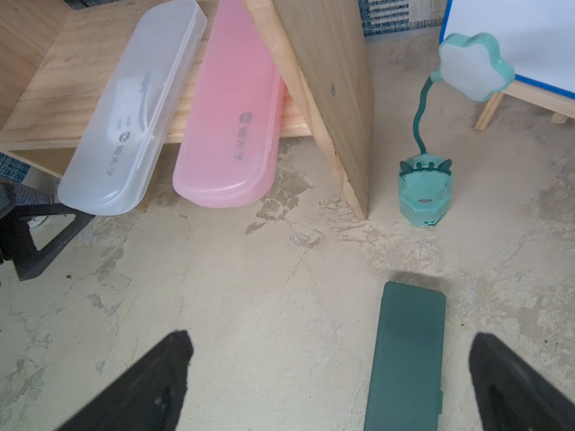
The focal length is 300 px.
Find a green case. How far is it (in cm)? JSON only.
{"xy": [406, 396], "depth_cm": 30.4}
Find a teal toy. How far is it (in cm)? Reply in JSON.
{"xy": [473, 69], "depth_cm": 18.8}
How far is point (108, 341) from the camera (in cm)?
43.6
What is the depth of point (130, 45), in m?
0.307
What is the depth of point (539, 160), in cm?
38.7
